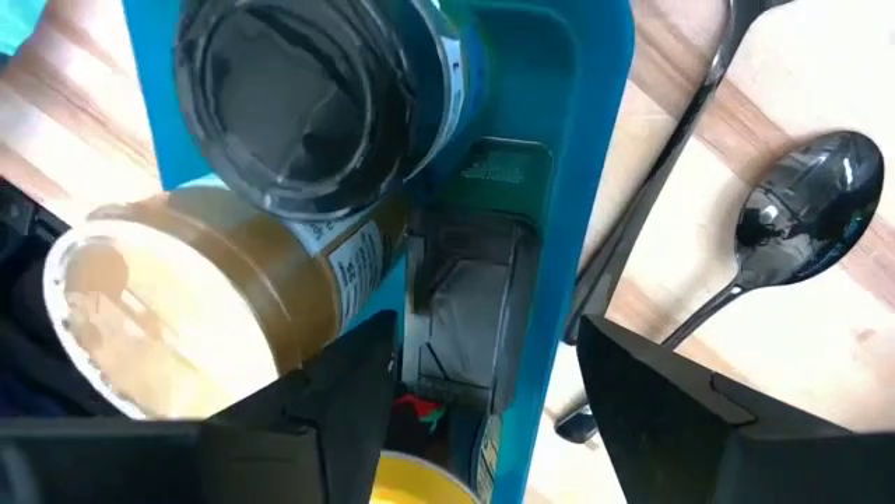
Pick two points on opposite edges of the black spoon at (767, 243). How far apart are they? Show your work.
Physical size ≈ 3.1 cm
Edges: (740, 220), (808, 278)
Size in the image = √((808 - 740)² + (278 - 220)²) = 89 px
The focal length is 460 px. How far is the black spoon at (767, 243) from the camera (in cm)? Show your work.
Distance from the camera = focal length × physical size / size in the image = 460 × 3.1 / 89 = 16.0 cm
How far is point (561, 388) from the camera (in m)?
0.219
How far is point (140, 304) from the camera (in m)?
0.095
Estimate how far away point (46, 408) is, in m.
0.561
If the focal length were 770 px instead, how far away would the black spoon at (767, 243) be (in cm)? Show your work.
Distance from the camera = focal length × physical size / size in the image = 770 × 3.1 / 89 = 26.8 cm
